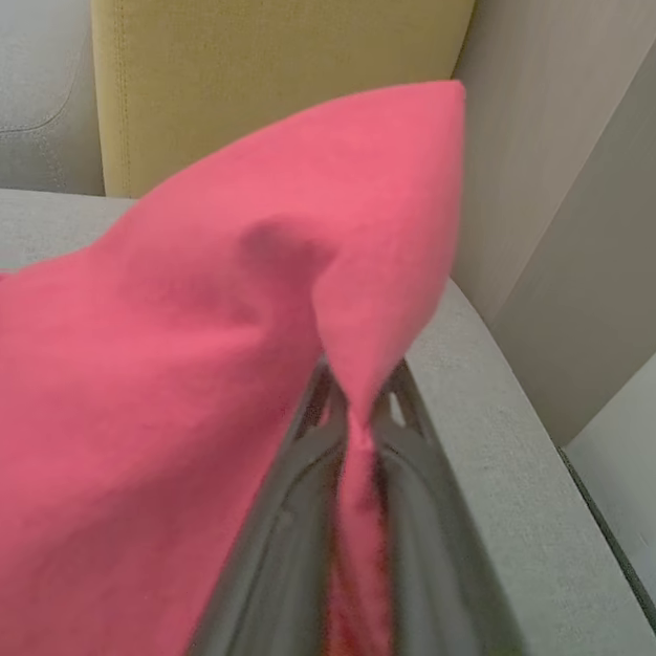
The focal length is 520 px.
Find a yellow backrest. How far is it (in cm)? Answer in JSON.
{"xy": [277, 4], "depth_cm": 37.7}
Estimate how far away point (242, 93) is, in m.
0.417
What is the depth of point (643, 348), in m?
0.486
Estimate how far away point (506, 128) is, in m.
0.423
